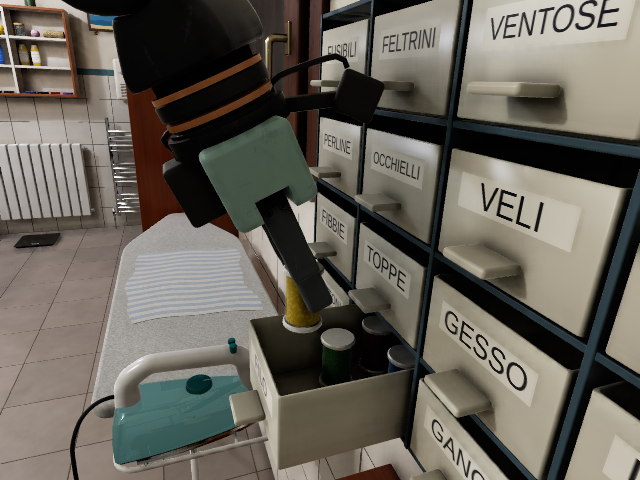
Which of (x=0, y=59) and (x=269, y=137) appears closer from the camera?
(x=269, y=137)

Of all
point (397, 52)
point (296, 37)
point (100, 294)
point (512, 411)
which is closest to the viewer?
point (512, 411)

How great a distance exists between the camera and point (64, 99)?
3.689 meters

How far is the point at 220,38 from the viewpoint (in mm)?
187

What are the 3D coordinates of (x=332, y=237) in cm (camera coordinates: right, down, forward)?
(1.2, -0.2, 40.7)

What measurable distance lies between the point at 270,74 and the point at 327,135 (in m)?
0.500

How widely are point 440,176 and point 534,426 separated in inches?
5.19

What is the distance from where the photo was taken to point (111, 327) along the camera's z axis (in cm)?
92.4

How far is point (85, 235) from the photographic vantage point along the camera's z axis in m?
3.923

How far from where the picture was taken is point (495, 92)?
164 millimetres

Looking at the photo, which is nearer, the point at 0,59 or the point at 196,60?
the point at 196,60

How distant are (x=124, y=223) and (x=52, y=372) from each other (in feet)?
7.669

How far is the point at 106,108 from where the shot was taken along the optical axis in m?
3.819

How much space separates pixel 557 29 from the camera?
16.1 centimetres

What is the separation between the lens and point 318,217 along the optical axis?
1.444 feet

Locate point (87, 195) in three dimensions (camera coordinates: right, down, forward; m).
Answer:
(-2.149, -0.411, 3.904)

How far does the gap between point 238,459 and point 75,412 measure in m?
0.790

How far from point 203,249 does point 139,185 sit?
542 millimetres

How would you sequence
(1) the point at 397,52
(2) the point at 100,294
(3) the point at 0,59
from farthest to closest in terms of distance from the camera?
(3) the point at 0,59 > (2) the point at 100,294 > (1) the point at 397,52

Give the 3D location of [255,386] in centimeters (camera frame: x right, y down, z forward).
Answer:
(-5.1, 11.6, 33.5)

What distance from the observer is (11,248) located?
3.570m

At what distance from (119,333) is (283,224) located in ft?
2.643

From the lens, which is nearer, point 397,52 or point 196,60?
point 196,60
